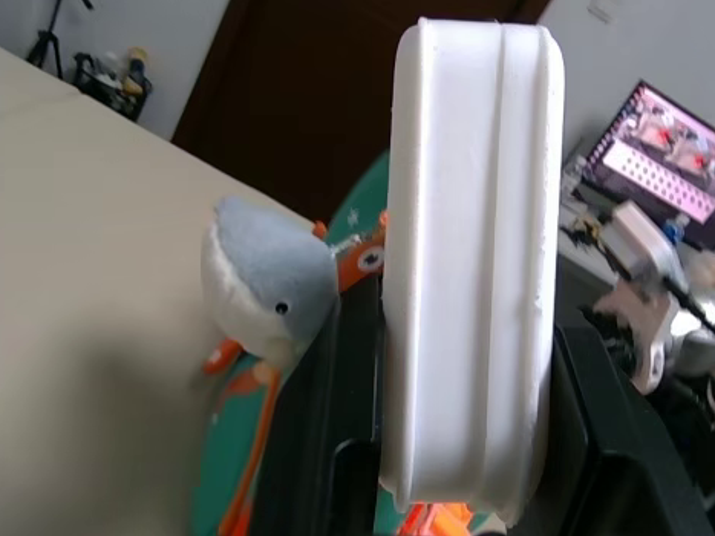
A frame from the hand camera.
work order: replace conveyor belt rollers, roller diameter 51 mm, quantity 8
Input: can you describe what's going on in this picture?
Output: a black gripper is holding up a white, rounded case-like object next to a pale tabletop. a grey and white plush with orange parts is behind it, along with something teal. further back there's a dark brown door, a lit screen and some clutter.
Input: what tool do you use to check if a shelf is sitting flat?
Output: a spirit level
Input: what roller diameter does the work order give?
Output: the work order gives a roller diameter of 51 mm.
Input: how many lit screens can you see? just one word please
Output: one
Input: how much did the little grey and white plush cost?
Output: i can't tell what the plush cost from a photo.
Input: Out of pixel <528, 281> and pixel <19, 34>, which one is the farther away? Answer in a sentence.
Output: When pixel <528, 281> and pixel <19, 34> are compared by camera distance, the farther is pixel <19, 34>.
Input: Pixel <161, 501> and the case at <467, 251>: which is further from the camera? Answer in a sentence.
Output: Of pixel <161, 501> and the case at <467, 251>, the one sitting further away is pixel <161, 501>.
